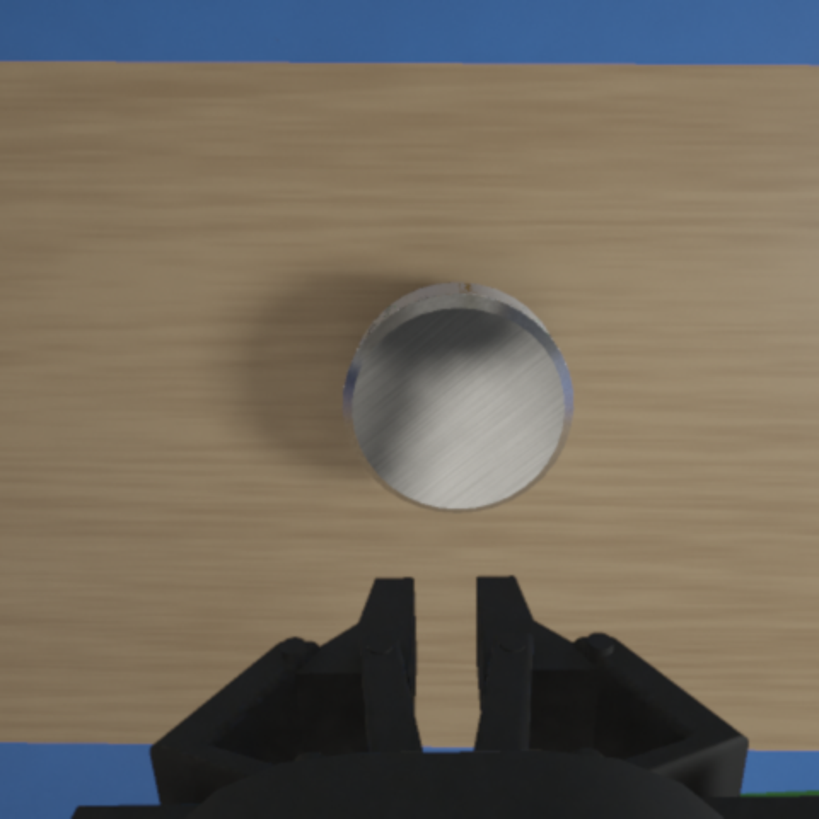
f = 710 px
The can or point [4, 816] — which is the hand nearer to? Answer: the can
